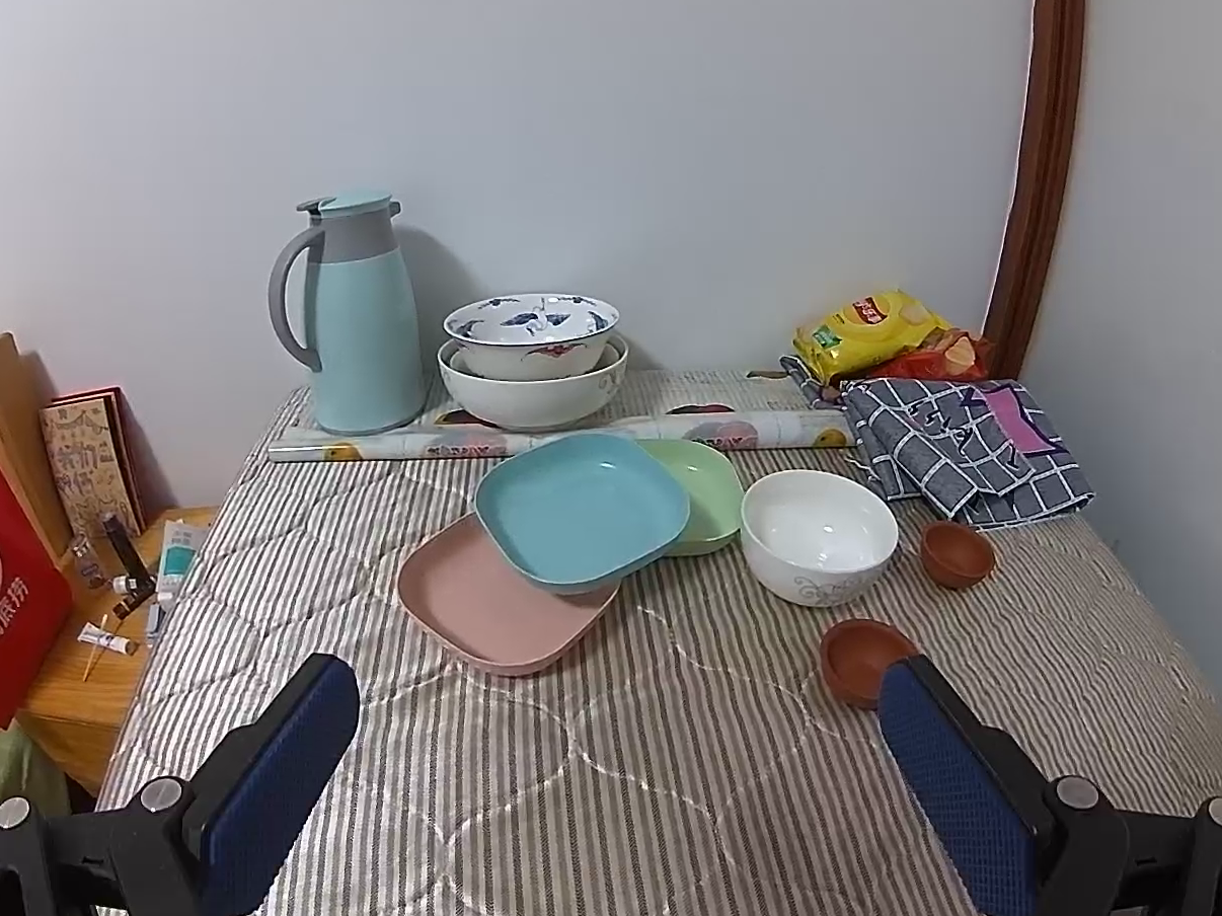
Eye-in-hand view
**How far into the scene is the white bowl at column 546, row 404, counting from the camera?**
56.8 cm.

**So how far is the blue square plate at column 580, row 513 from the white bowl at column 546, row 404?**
14.0 cm.

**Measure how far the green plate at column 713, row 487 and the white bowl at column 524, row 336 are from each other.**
29.4 cm.

